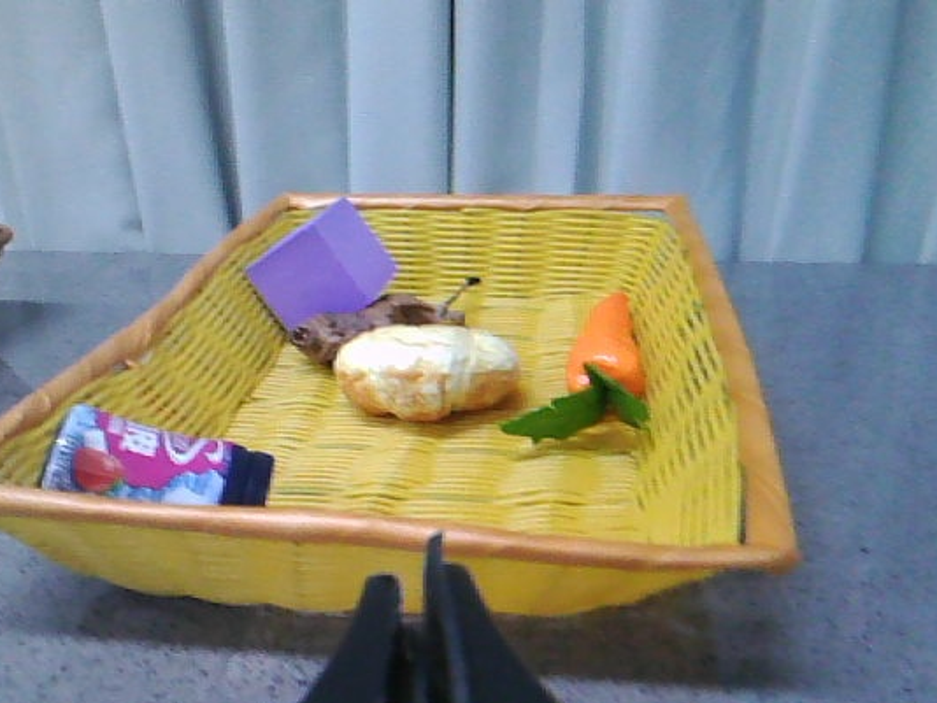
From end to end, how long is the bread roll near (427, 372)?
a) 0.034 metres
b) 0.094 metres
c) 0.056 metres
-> b) 0.094 metres
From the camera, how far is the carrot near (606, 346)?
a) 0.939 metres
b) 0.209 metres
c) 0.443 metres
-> c) 0.443 metres
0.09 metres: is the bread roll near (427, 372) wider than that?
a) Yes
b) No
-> b) No
